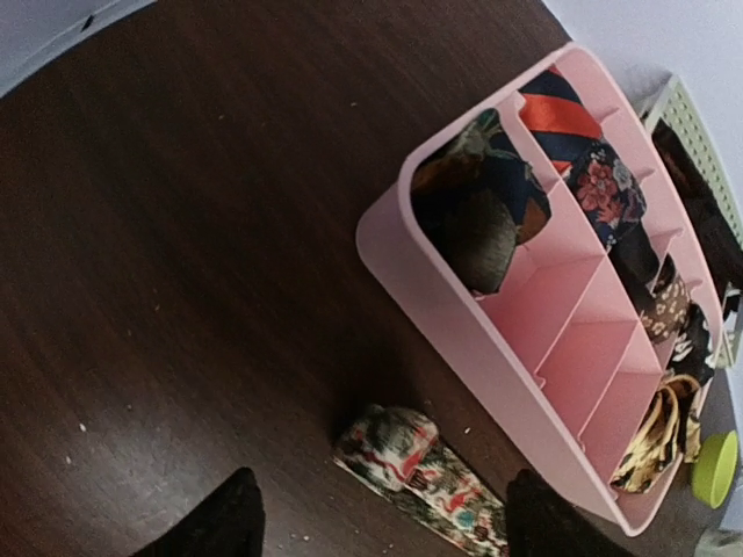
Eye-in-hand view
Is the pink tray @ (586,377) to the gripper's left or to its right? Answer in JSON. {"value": "right"}
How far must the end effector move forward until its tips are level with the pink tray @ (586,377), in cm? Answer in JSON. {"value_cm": 12.9}
